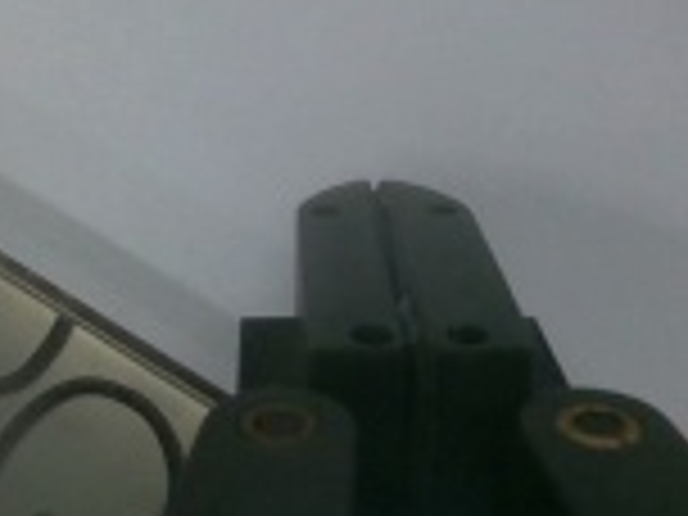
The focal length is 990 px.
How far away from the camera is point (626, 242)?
110mm

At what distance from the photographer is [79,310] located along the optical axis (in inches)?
3.67

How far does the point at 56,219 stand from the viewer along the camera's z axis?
0.116 m

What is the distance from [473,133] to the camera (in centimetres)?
11.4

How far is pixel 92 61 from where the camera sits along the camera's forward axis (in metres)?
0.120

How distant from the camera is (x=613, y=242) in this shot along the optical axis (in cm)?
11.0

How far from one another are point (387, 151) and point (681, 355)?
39 millimetres

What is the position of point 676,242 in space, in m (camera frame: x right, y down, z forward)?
(0.036, -0.002, 0.109)

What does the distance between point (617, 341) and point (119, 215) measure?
0.058m

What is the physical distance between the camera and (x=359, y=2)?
119mm

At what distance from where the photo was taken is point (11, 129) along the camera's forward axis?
0.119 meters

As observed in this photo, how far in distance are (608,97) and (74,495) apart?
7.2 centimetres

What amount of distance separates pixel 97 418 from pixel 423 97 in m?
0.053

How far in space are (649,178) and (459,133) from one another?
0.071 ft

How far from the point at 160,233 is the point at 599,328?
0.165ft

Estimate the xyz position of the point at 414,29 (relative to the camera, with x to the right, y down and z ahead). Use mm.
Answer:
(8, -28, 118)

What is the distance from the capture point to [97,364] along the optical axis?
92 millimetres

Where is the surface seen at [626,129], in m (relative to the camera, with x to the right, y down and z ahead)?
(0.032, -0.015, 0.113)
